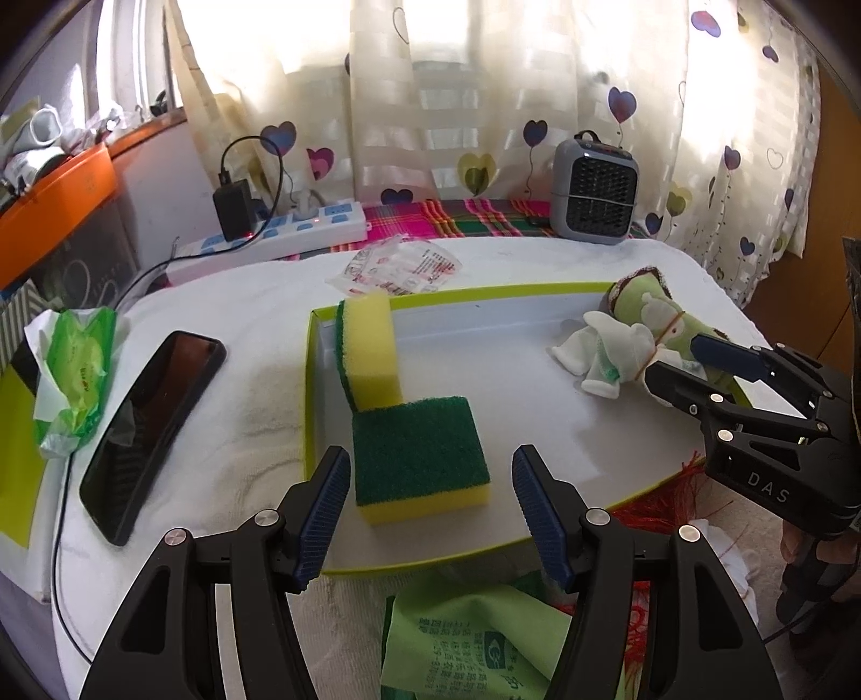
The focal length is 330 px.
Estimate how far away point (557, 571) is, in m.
0.07
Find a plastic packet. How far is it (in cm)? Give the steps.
Pixel: (399, 266)
Edges: (347, 265), (460, 265)
Span in the image = 460 - 347 = 113 px
Actual span ~ 9.7 cm
Depth = focal length * actual span / span in the image = 330 * 9.7 / 113 = 28.3 cm
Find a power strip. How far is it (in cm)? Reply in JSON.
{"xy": [280, 232], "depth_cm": 32.9}
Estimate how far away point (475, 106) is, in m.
0.34
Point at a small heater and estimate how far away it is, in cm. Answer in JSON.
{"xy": [594, 189], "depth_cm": 31.9}
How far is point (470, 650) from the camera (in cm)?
8.8
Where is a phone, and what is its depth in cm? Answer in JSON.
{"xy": [156, 431], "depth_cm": 15.3}
